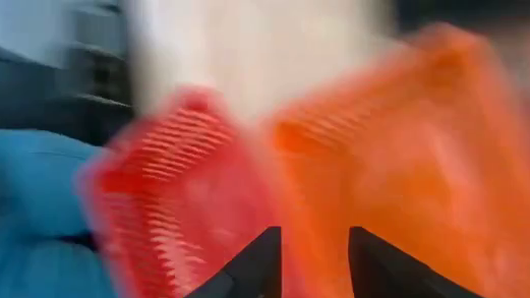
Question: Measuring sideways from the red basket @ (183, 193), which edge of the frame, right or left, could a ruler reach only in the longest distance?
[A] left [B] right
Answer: B

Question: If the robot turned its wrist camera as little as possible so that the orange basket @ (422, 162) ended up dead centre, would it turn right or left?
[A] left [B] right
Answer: B

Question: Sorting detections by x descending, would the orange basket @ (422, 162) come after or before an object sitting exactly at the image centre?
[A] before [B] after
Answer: A

